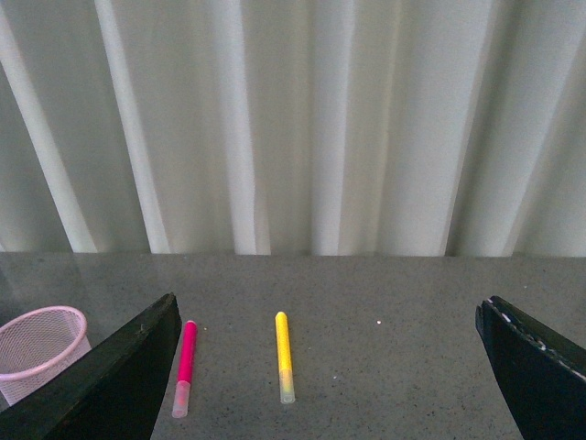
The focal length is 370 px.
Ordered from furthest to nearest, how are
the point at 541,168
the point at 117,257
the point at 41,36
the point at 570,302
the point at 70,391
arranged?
the point at 117,257
the point at 541,168
the point at 570,302
the point at 41,36
the point at 70,391

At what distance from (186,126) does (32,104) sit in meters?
0.211

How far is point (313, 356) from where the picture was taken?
1.483 feet

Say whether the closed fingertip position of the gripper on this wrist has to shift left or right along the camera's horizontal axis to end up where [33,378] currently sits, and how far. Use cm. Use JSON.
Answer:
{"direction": "left", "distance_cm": 23.4}

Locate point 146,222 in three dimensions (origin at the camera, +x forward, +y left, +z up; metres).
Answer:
(0.625, 0.253, 0.004)

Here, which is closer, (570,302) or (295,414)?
(295,414)

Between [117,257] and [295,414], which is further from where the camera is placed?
[117,257]

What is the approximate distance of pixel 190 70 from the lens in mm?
534

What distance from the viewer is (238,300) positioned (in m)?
0.546

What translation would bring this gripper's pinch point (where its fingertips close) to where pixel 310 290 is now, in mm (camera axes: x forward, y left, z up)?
(465, -19, -79)

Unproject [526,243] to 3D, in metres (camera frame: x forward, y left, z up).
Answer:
(0.677, -0.435, -0.035)

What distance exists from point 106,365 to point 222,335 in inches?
17.10

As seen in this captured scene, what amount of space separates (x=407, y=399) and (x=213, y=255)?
0.395m

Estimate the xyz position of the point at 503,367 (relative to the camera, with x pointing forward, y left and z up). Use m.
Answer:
(0.089, -0.051, -0.035)

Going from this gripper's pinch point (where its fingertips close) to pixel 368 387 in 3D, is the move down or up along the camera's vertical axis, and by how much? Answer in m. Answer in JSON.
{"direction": "down", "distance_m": 0.163}

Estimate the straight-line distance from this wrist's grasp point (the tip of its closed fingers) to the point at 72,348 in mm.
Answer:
331

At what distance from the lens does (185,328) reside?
0.482 metres

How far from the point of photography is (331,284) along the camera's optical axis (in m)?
0.579

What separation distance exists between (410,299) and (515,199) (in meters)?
0.244

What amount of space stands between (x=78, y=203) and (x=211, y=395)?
400 millimetres

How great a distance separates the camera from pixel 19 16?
1.535ft

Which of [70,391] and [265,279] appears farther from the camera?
[265,279]

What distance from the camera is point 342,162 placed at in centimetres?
56.1

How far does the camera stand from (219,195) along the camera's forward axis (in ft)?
2.125

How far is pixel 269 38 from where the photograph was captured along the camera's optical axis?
1.620ft

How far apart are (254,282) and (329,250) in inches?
6.05

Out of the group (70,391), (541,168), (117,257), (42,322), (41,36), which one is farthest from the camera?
(117,257)
